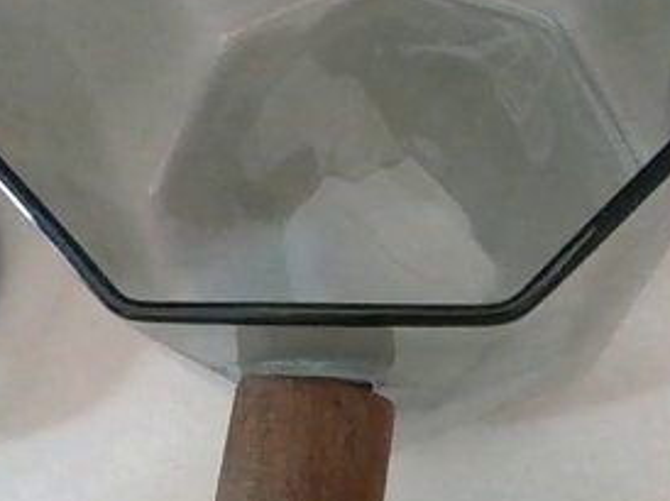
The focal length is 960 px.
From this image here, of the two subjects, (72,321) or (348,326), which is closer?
(348,326)

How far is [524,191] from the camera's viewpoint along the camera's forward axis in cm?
16.9

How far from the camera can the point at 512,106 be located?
17.2cm

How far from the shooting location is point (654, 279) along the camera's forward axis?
0.168m

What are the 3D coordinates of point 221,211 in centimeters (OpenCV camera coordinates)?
(-2.2, -0.7, 18.1)

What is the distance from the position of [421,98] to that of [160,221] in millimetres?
54

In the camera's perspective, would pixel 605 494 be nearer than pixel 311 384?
No

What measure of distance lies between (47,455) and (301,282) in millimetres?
60

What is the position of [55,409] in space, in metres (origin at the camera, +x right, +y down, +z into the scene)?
(-0.054, 0.031, 0.183)

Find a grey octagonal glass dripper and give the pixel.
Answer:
(358, 1)

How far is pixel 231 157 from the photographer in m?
0.183

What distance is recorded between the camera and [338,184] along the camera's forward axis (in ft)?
0.588

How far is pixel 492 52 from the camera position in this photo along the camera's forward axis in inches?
6.92

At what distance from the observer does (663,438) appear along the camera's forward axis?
0.530 ft

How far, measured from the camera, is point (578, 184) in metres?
0.164

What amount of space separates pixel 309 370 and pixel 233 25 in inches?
4.38

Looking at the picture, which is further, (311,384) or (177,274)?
(177,274)

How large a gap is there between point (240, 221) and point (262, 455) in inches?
3.76
